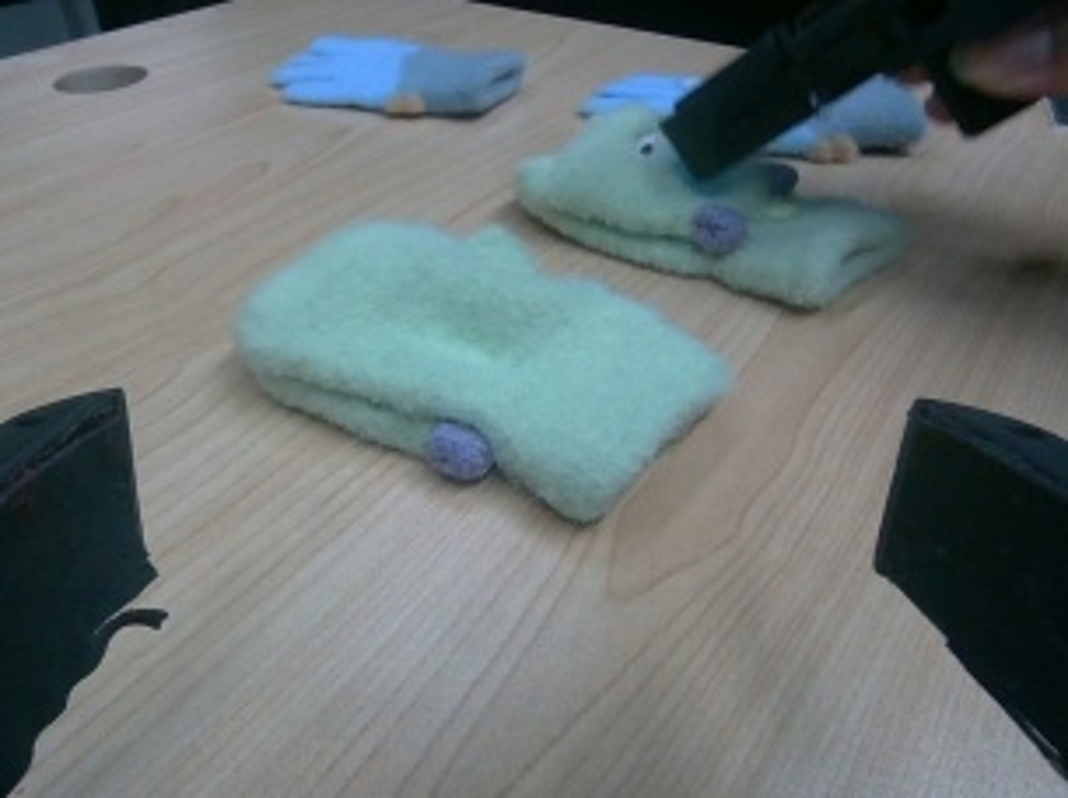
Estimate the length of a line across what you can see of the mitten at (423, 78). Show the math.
Real size ≈ 13.0 cm
Edge pixels: (275, 70), (520, 84)
Size in pixels = sqrt((520 - 275)^2 + (84 - 70)^2) = 245 px
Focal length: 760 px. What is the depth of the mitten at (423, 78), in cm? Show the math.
Depth = focal length * real size / size in pixels = 760 * 13.0 / 245 = 40.3 cm
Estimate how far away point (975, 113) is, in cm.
19.8
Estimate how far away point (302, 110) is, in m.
0.368
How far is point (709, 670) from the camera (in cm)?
13.8
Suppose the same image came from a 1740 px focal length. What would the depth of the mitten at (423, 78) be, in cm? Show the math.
Depth = focal length * real size / size in pixels = 1740 * 13.0 / 245 = 92.3 cm
